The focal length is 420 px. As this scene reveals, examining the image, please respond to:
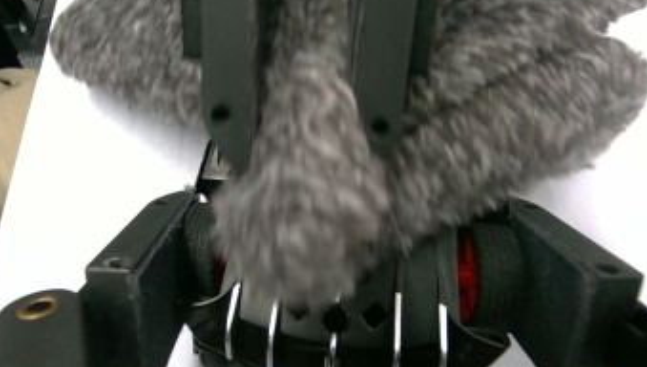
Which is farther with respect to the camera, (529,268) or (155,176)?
(155,176)

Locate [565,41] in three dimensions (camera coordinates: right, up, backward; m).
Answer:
(0.040, 0.024, -0.072)

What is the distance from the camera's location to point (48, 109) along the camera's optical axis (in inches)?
5.65

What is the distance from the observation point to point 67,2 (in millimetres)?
170

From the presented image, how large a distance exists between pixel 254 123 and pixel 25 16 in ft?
4.593

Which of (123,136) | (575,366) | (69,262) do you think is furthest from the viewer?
(123,136)

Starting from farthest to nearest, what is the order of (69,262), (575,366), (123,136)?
1. (123,136)
2. (69,262)
3. (575,366)

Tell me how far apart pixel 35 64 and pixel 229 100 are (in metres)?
1.257

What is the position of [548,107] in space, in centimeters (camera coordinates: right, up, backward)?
(3.7, 1.3, -7.1)

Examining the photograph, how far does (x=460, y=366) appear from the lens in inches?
2.65

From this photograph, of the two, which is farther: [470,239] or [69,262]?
[69,262]

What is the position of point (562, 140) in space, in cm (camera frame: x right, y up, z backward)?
(4.0, 0.7, -7.3)

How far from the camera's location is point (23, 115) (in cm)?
25.5

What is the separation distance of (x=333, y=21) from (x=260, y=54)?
12 millimetres

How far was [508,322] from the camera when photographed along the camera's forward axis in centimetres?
7.1

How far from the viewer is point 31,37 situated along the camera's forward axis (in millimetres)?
1069

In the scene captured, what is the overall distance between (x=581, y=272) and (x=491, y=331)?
17 millimetres

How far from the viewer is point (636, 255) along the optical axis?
0.118 m

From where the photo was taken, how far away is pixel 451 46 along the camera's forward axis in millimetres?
67

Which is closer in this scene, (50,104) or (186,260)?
(186,260)

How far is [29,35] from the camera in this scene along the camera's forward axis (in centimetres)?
107.4
